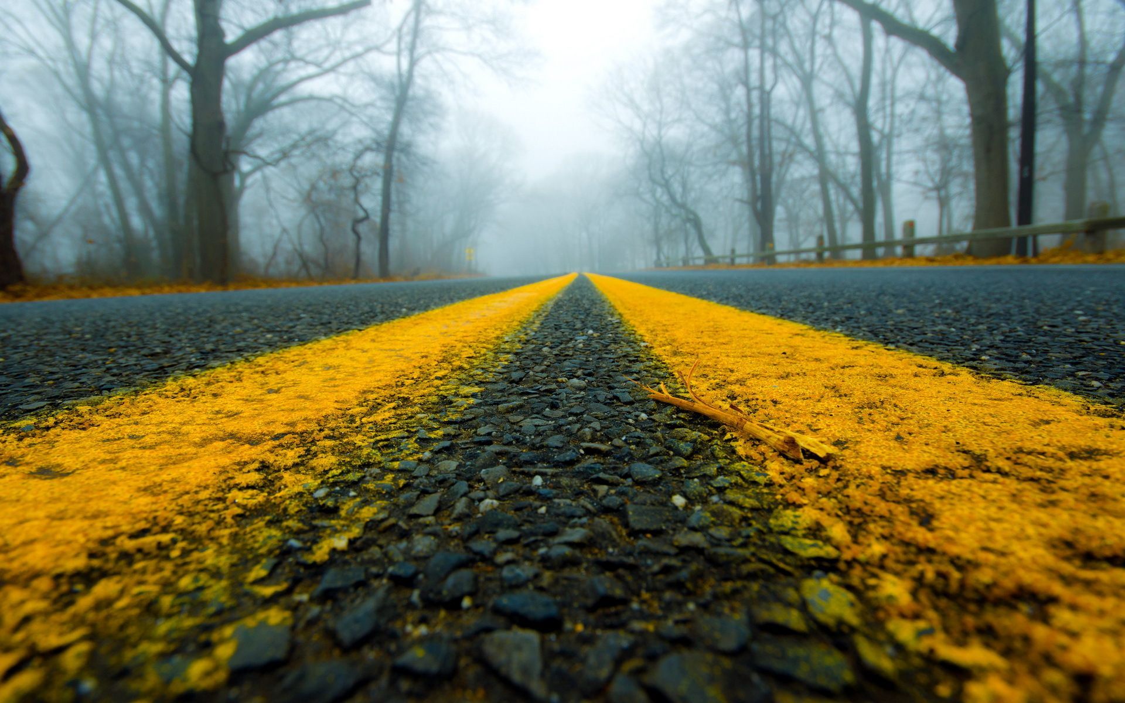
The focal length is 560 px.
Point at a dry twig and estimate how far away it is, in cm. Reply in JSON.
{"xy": [742, 422], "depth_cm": 14.5}
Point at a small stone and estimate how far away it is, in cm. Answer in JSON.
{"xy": [702, 679], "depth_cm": 7.6}
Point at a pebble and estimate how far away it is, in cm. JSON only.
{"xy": [529, 610], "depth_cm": 8.8}
